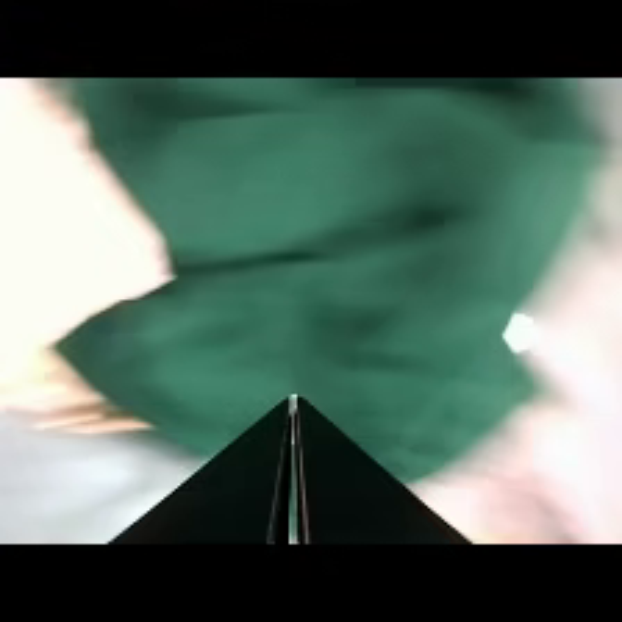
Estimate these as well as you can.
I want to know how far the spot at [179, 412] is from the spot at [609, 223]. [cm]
Approximately 25.9 cm.
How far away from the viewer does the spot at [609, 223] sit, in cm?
Approximately 37.4 cm.
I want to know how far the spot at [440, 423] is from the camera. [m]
Approximately 0.348 m.
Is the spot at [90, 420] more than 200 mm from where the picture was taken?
Yes.
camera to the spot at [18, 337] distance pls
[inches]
Approximately 11.2 in.
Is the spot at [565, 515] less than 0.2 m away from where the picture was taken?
No.
